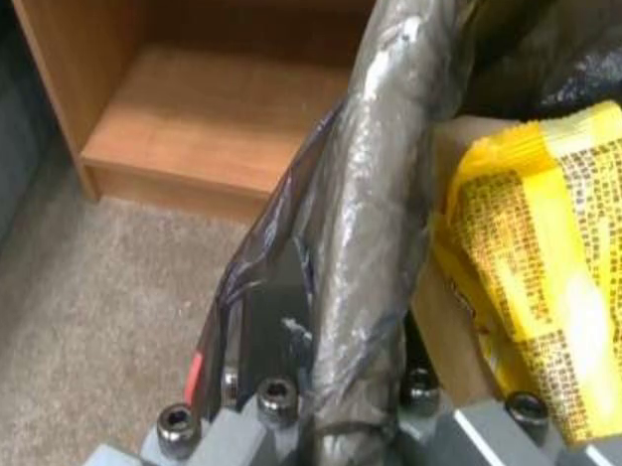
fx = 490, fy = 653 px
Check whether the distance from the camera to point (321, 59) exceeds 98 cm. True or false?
False

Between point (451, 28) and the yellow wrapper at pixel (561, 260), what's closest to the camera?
Point (451, 28)

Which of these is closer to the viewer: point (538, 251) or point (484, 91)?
Point (538, 251)

